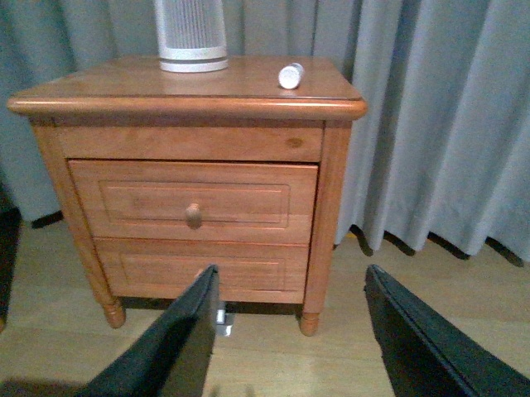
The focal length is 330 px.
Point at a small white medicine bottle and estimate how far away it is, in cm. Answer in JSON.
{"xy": [291, 75], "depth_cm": 45.5}
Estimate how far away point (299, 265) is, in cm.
59.4
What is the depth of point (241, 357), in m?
0.665
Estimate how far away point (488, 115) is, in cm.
74.0
